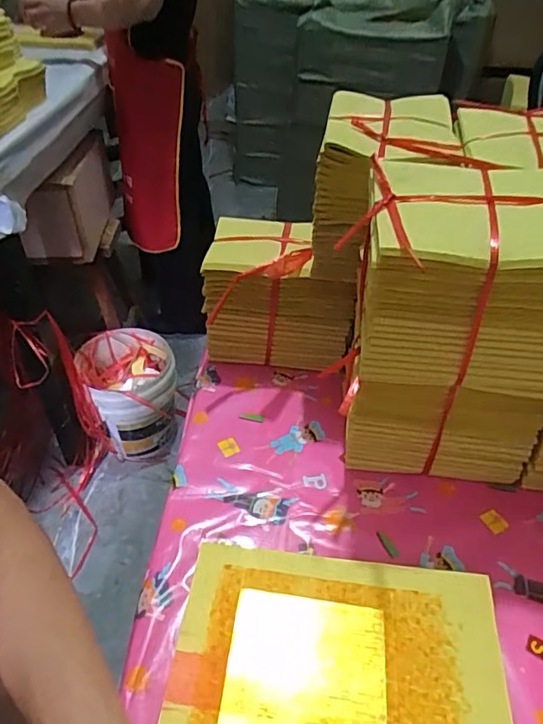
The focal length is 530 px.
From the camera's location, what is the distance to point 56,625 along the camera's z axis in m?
0.32

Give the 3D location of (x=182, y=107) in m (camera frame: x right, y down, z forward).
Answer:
(-0.268, -0.763, 1.583)

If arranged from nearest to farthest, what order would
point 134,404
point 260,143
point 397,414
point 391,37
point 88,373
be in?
1. point 397,414
2. point 134,404
3. point 88,373
4. point 391,37
5. point 260,143

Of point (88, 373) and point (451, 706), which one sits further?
point (88, 373)

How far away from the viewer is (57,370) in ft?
4.05

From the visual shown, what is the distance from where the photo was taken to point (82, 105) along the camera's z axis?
1371mm

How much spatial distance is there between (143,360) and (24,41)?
0.86 m

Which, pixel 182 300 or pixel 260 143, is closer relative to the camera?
pixel 182 300

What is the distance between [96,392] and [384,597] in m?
0.99

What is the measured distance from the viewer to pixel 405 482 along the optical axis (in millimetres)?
511

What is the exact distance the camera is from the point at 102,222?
5.031ft

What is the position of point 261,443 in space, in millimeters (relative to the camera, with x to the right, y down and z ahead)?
(-10, 83, 540)

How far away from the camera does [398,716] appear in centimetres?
34.7

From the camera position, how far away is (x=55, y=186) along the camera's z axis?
119.2cm

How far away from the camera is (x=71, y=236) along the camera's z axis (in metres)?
1.25

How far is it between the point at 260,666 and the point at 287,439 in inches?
8.73

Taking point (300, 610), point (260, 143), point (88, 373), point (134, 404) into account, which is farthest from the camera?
point (260, 143)

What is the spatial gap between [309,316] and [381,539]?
0.23m

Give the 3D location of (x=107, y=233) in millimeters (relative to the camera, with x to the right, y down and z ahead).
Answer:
(-440, -345, 1414)

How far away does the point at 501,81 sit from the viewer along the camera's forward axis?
218.8cm

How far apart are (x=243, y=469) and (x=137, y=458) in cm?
97.6

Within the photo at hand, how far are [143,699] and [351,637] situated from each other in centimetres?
15.4
